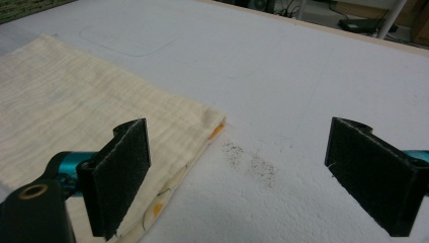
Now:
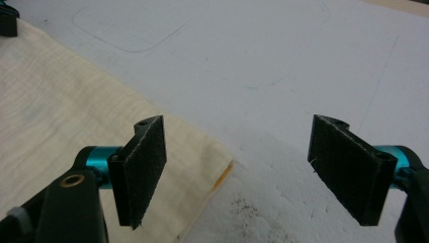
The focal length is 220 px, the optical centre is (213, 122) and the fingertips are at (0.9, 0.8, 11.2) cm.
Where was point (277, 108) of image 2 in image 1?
[251, 90]
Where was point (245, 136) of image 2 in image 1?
[229, 106]
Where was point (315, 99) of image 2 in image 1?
[277, 85]
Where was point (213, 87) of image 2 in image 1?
[203, 77]
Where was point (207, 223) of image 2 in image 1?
[206, 158]
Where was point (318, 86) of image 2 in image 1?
[279, 77]
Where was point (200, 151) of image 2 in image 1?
[201, 115]
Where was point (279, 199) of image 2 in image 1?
[257, 143]
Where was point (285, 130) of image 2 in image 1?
[258, 102]
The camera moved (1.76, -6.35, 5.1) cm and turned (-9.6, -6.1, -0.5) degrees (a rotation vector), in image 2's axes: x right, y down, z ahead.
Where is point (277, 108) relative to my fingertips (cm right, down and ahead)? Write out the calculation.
Match in image 1: (251, 90)
Lens distortion: small
Corrected for the turn = (251, 90) rotated by (9.6, 6.1, 0.5) degrees = (278, 50)
Parallax in y = 50 - 108 = -58 px
Pixels from centre = 50 - 122 = -72 px
Depth = (focal length * move down - pixels from centre * move ahead) / parallax = (220 * (-6.35) - (-72) * 5.1) / (-58) = (-1397 - (-367.2)) / (-58) = -1029.8 / (-58) = 17.8 cm
Right of the camera = (x - centre x) * depth / focal length = (277 - 213) * 17.8 / 220 = 5.2 cm
Down from the camera = (y - centre y) * depth / focal length = (108 - 122) * 17.8 / 220 = -1.1 cm
From the fingertips = (right, down, depth) - fingertips = (5.2, -1.1, 17.8) - (0.9, 0.8, 11.2) = (4.3, -1.9, 6.6) cm
If I closed now, would that point be between the fingertips? no
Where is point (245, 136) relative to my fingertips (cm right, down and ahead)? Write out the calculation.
Match in image 1: (229, 106)
Lens distortion: small
Corrected for the turn = (229, 106) rotated by (9.6, 6.1, 0.5) degrees = (254, 68)
Parallax in y = 68 - 136 = -68 px
Pixels from centre = 68 - 122 = -54 px
Depth = (focal length * move down - pixels from centre * move ahead) / parallax = (220 * (-6.35) - (-54) * 5.1) / (-68) = (-1397 - (-275.4)) / (-68) = -1121.6 / (-68) = 16.5 cm
Right of the camera = (x - centre x) * depth / focal length = (245 - 213) * 16.5 / 220 = 2.4 cm
Down from the camera = (y - centre y) * depth / focal length = (136 - 122) * 16.5 / 220 = 1.1 cm
From the fingertips = (right, down, depth) - fingertips = (2.4, 1.1, 16.5) - (0.9, 0.8, 11.2) = (1.5, 0.3, 5.3) cm
If I closed now, would that point be between the fingertips? no
